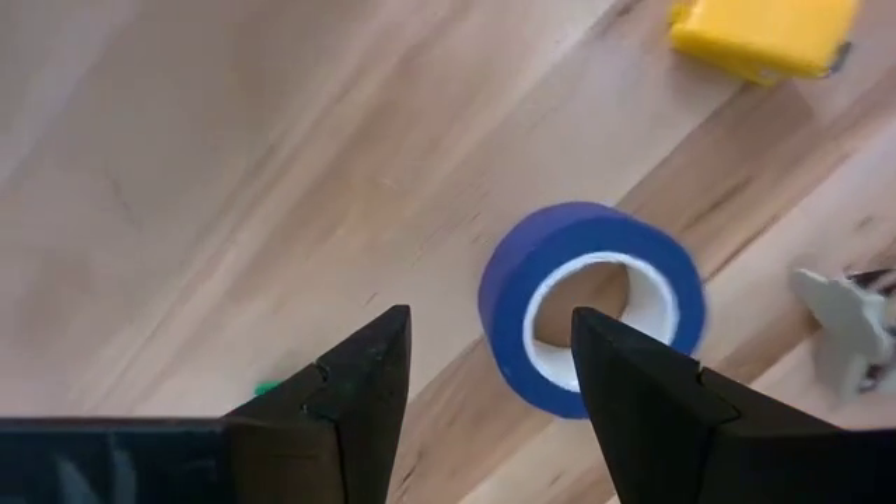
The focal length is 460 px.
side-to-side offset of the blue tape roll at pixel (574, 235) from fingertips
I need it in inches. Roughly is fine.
Looks like 1in right.
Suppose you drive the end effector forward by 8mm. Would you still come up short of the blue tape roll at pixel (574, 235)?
yes
